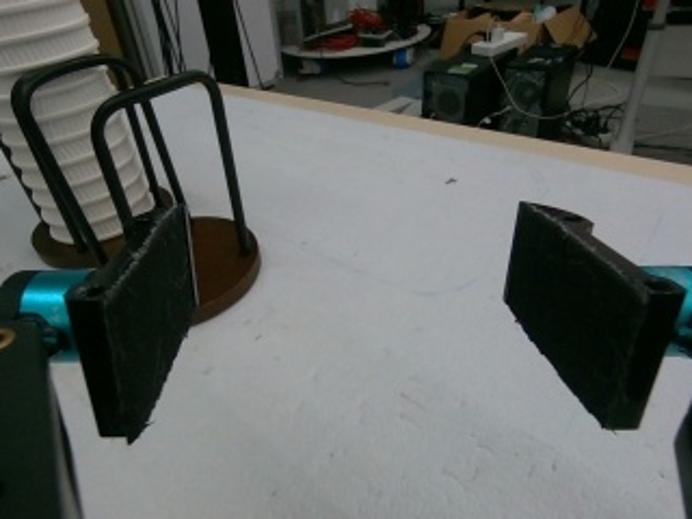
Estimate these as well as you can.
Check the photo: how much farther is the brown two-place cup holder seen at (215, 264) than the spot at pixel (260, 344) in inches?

The gap is 1.6 inches.

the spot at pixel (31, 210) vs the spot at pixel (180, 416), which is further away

The spot at pixel (31, 210).

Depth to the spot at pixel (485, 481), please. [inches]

Depth: 7.3 inches.

